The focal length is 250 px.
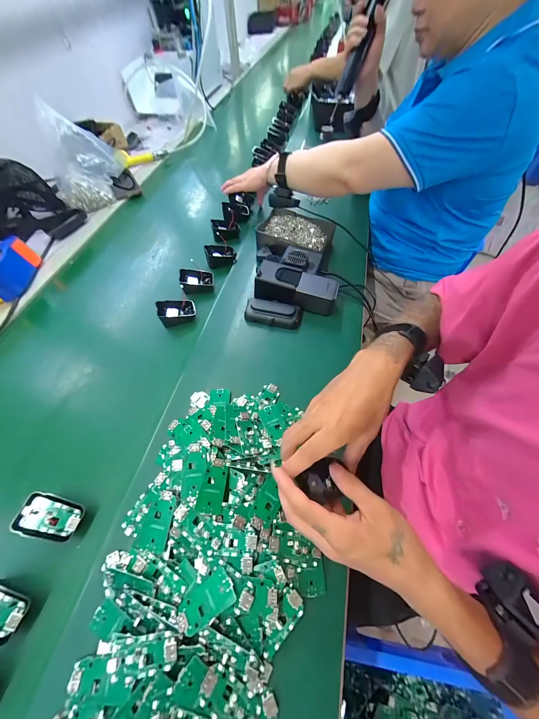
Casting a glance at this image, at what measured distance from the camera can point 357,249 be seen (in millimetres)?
611

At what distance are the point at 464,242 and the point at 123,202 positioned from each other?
35.89 inches

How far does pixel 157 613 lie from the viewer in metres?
0.264

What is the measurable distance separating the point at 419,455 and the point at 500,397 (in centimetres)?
18.8

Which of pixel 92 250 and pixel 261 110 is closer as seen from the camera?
pixel 92 250

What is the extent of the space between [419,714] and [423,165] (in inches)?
39.67

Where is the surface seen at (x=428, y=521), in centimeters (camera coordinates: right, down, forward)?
(22.8, 23.2, 36.3)

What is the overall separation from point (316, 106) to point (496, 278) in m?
1.116

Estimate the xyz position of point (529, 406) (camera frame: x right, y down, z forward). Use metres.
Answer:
(0.231, 0.041, 0.225)

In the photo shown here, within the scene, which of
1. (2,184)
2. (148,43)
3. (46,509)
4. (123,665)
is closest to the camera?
(123,665)

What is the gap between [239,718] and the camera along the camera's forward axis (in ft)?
0.775

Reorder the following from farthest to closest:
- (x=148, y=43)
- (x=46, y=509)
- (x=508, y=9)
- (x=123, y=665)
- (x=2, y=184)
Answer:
(x=148, y=43) > (x=2, y=184) > (x=508, y=9) > (x=46, y=509) > (x=123, y=665)

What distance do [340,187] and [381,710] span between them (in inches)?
38.79

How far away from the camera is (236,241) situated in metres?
0.616

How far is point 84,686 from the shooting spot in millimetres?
245

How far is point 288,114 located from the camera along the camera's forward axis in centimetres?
101.8

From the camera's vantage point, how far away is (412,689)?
47.0cm

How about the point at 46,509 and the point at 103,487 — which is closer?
the point at 46,509

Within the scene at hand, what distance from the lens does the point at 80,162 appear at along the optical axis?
65.4cm

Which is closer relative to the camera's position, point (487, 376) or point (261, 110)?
point (487, 376)

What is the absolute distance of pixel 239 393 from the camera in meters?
0.539

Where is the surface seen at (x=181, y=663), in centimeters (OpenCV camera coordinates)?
(-8.7, 29.9, 24.9)

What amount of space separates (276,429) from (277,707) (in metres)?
0.264
